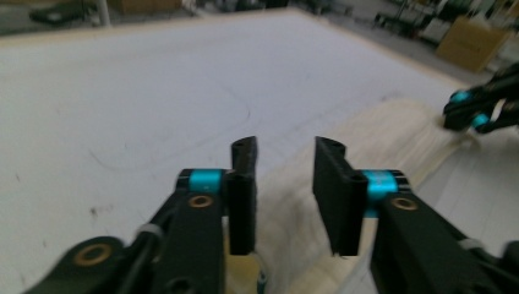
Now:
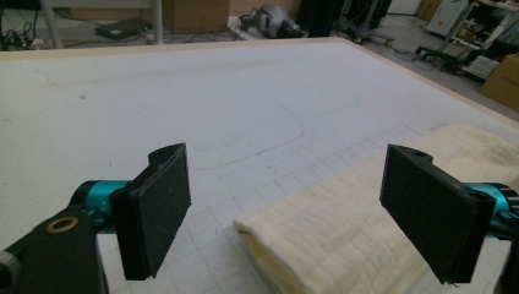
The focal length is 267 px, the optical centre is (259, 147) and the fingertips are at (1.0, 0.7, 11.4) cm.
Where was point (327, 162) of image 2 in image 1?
[274, 145]
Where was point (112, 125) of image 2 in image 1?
[21, 131]
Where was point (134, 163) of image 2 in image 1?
[49, 174]
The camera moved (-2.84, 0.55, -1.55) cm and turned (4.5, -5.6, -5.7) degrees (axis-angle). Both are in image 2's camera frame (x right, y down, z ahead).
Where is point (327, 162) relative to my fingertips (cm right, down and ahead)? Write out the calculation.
Match in image 1: (274, 145)
Lens distortion: small
With the camera's turn undone = (274, 145) rotated by (-4.5, 5.6, 5.7) degrees = (300, 169)
Disparity in x = 300 - 327 = -27 px
Pixels from centre = 300 - 259 = 41 px
Depth = (focal length * move right - pixels from centre * move ahead) / disparity = (267 * (-2.84) - 41 * (-1.55)) / (-27) = (-758.28 - (-63.55)) / (-27) = -694.73 / (-27) = 25.7 cm
Right of the camera = (x - centre x) * depth / focal length = (327 - 259) * 25.7 / 267 = 6.5 cm
Down from the camera = (y - centre y) * depth / focal length = (162 - 147) * 25.7 / 267 = 1.4 cm
From the fingertips = (right, down, depth) - fingertips = (6.5, 1.4, 25.7) - (1.0, 0.7, 11.4) = (5.5, 0.7, 14.3) cm
Between the fingers? no
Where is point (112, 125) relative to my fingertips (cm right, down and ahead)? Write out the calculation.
Match in image 1: (21, 131)
Lens distortion: small
With the camera's turn undone = (21, 131) rotated by (-4.5, 5.6, 5.7) degrees = (67, 132)
Disparity in x = 67 - 112 = -45 px
Pixels from centre = 67 - 259 = -192 px
Depth = (focal length * move right - pixels from centre * move ahead) / disparity = (267 * (-2.84) - (-192) * (-1.55)) / (-45) = (-758.28 - 297.6) / (-45) = -1055.88 / (-45) = 23.5 cm
Right of the camera: about -13.1 cm
Down from the camera: about -1.9 cm
From the fingertips = (right, down, depth) - fingertips = (-13.1, -1.9, 23.5) - (1.0, 0.7, 11.4) = (-14.1, -2.6, 12.1) cm
Between the fingers? no
